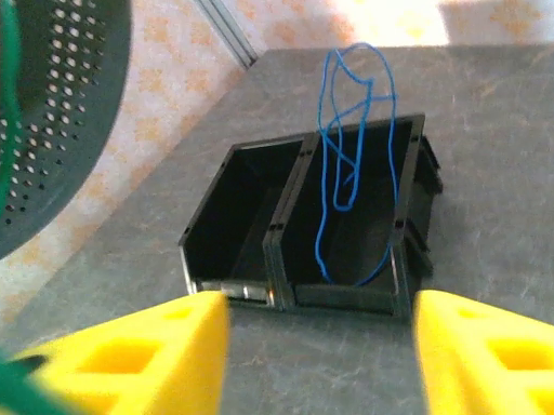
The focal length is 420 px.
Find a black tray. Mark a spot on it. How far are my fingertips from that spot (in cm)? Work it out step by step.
Where the fingertips would meet: pixel (323, 311), depth ≈ 9.3 cm
Black tray: pixel (248, 239), depth ≈ 50.0 cm
Ahead = object depth - fingertip depth = 50.0 - 9.3 = 40.7 cm
Right of the fingertips ≈ -8.7 cm
Down from the fingertips ≈ 6.8 cm
Distance = sqrt(ahead^2 + right^2 + down^2) = sqrt(40.7^2 + (-8.7)^2 + 6.8^2) = 42.2 cm
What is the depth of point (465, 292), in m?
0.34
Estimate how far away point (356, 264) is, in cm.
40.7
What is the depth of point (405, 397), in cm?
30.9
